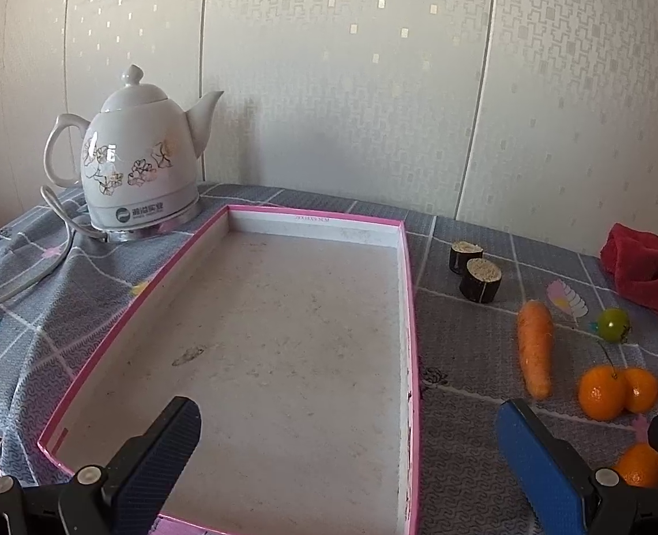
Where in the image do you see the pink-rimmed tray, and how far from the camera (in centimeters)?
[411, 332], 20.8 centimeters

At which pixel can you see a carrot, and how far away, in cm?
[535, 349], 21.1 cm

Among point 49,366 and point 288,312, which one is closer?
point 49,366

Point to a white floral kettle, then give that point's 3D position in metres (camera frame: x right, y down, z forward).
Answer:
[140, 170], at (-0.199, -0.105, 0.327)

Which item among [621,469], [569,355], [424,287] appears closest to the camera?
[621,469]

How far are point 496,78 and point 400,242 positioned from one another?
24.4 centimetres

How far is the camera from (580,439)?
16.6 centimetres

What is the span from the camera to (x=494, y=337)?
9.93 inches

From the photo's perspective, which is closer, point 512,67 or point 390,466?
point 390,466

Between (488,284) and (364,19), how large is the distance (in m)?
0.34

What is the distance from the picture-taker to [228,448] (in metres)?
0.17

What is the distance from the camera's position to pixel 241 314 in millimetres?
260

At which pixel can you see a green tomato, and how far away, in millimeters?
(613,323), 235 millimeters

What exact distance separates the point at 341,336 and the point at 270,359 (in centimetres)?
5.3

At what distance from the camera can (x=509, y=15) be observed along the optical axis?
0.980 feet

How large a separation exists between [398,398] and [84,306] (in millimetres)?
248

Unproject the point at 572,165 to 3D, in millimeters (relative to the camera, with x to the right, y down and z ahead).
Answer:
(305, -136, 359)

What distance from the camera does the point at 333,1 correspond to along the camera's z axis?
0.35m

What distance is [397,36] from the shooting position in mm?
359

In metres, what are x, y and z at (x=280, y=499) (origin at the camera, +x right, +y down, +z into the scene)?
(-0.025, 0.110, 0.142)

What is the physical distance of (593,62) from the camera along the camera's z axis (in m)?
0.28
